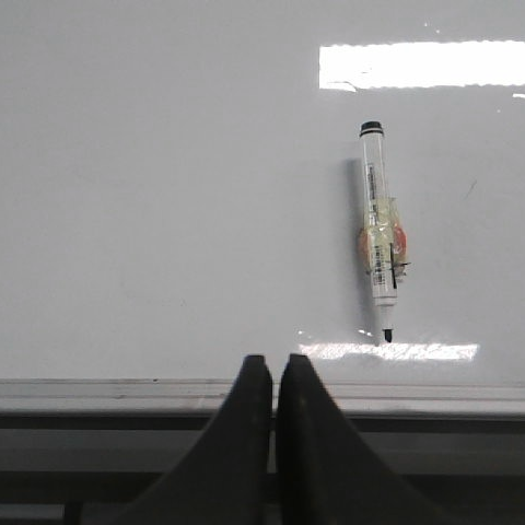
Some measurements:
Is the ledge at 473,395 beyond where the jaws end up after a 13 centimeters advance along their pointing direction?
yes
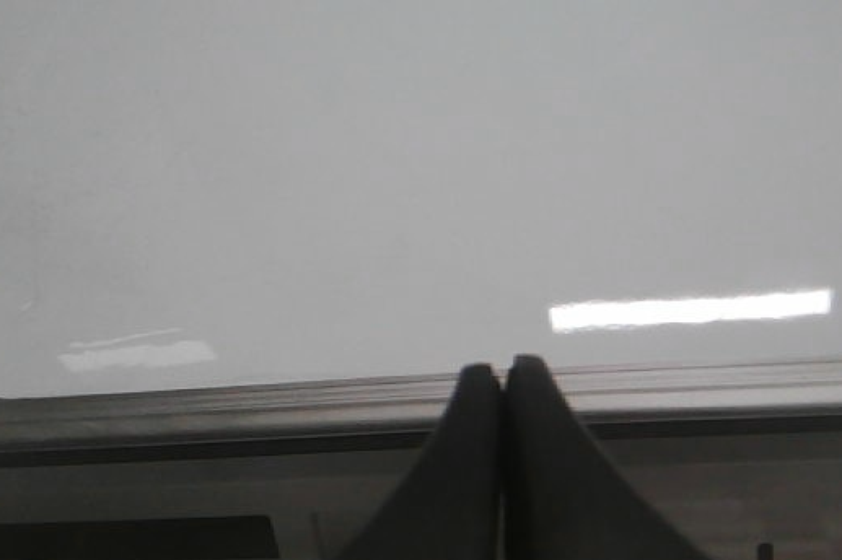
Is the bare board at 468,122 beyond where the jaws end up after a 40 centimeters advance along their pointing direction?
no
